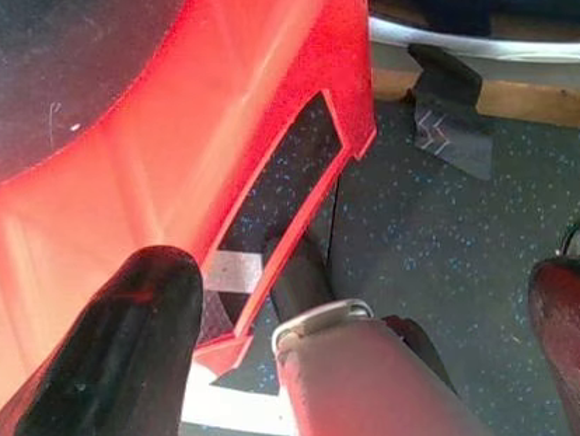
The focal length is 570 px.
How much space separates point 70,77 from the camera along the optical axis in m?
0.159

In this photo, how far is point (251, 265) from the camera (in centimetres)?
66.8

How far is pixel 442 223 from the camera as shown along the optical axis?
0.661m

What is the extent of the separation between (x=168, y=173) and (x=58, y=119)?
0.048 metres

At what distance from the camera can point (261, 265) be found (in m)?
0.666

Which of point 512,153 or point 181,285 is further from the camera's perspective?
point 512,153

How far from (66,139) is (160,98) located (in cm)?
3.8

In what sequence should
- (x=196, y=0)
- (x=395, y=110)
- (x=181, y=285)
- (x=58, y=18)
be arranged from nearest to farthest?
(x=181, y=285) → (x=58, y=18) → (x=196, y=0) → (x=395, y=110)

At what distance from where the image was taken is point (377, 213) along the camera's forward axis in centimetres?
66.1

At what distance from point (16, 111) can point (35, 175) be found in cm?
6.4

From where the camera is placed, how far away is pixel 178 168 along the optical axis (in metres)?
0.212

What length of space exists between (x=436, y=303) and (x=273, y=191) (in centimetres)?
23.3

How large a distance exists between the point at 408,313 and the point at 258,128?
0.488 m

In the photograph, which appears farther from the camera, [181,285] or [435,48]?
[435,48]

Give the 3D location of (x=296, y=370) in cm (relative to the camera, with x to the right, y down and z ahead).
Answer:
(0.3, 7.7, 28.5)

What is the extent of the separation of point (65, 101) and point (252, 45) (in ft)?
0.248

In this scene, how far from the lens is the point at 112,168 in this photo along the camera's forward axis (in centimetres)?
21.2

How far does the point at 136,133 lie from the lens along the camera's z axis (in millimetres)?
212

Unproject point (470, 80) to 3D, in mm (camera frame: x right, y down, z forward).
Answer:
(221, -169, 692)

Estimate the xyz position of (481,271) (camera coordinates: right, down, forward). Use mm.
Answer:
(226, 63, 664)

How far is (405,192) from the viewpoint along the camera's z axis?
659 millimetres

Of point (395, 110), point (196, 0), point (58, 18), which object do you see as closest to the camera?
point (58, 18)
